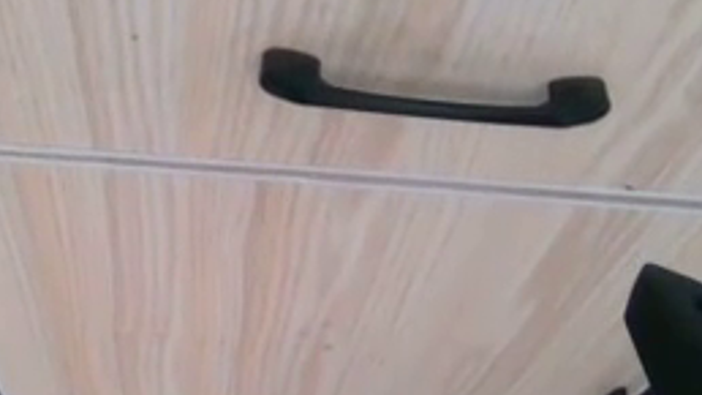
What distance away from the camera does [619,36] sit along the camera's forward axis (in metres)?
0.33

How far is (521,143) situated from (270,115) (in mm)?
100

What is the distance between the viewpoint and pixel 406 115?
1.105 feet

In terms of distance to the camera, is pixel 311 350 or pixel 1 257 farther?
pixel 311 350

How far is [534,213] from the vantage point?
416mm

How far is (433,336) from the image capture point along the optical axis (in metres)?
0.51

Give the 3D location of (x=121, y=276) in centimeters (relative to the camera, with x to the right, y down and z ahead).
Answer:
(-11.8, 4.0, 45.1)

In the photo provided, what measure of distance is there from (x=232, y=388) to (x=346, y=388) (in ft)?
0.24

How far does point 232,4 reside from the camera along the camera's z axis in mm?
313

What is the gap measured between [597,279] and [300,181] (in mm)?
165

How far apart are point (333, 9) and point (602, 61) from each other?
99 mm

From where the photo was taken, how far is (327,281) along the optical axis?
1.504 ft

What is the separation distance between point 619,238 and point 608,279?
0.04 m

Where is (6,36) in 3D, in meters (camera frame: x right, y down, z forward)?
(-0.123, -0.057, 0.320)

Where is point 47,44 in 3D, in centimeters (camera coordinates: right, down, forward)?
(-10.9, -5.4, 32.3)

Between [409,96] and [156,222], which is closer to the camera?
[409,96]

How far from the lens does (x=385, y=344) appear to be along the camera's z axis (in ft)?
1.70

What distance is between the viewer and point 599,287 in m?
0.47

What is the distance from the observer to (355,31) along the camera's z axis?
32.6 cm

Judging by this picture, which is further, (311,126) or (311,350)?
(311,350)

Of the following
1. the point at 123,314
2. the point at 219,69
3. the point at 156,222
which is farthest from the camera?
the point at 123,314

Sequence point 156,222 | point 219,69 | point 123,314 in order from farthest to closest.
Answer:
point 123,314
point 156,222
point 219,69

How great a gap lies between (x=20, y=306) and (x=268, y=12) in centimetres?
24.8
